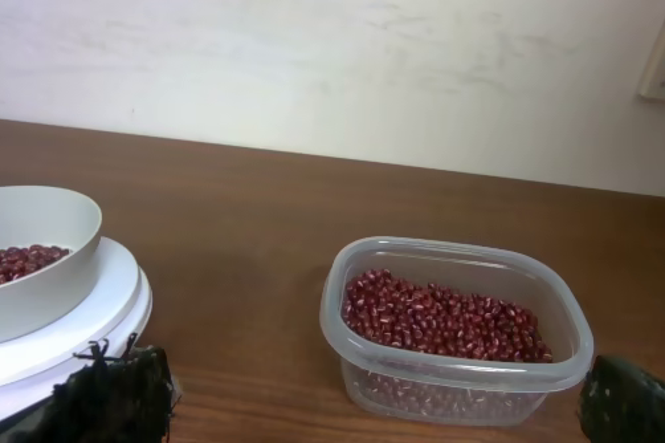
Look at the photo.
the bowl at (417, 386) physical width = 15.6 centimeters
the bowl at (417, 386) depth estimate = 24.1 centimeters
